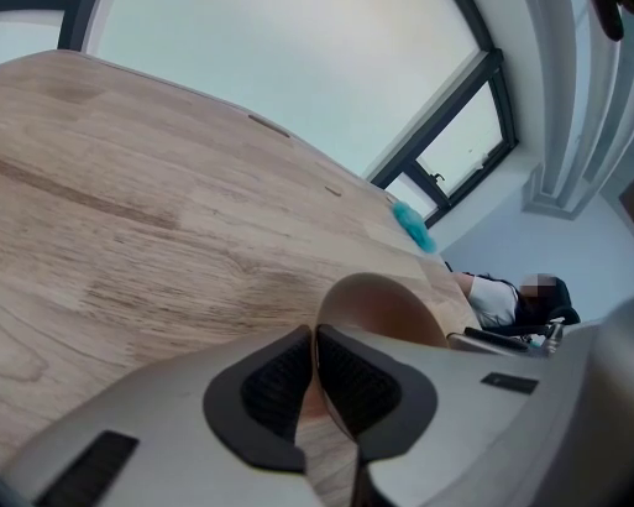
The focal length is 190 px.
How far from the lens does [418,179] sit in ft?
3.685

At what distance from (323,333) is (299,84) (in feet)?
2.785

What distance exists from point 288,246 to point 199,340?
0.120 metres

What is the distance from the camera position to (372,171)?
1035 millimetres

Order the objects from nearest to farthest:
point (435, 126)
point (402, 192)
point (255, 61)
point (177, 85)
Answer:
point (177, 85), point (255, 61), point (435, 126), point (402, 192)

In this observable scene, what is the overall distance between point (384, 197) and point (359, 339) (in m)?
0.637

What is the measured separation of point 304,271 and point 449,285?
1.703ft

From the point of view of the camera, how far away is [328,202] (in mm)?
318

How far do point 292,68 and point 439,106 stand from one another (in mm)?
775

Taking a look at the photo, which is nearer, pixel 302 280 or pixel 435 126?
pixel 302 280

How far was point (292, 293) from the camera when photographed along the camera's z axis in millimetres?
163

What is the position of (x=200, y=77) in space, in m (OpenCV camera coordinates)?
(-0.431, -0.636, 0.432)

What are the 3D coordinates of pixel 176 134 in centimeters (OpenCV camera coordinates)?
(-18.5, -15.0, 17.6)

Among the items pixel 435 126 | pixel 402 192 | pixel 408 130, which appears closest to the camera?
pixel 435 126

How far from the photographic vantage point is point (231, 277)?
136 millimetres

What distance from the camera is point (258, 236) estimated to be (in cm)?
17.6

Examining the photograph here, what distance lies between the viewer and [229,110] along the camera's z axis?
31.2cm

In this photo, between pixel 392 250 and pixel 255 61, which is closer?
pixel 392 250

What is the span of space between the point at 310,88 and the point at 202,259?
814 mm

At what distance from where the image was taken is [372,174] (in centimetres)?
103.8

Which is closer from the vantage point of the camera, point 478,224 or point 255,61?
point 255,61

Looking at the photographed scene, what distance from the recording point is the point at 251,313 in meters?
0.131

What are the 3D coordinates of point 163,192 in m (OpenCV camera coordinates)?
(-0.136, -0.051, 0.131)
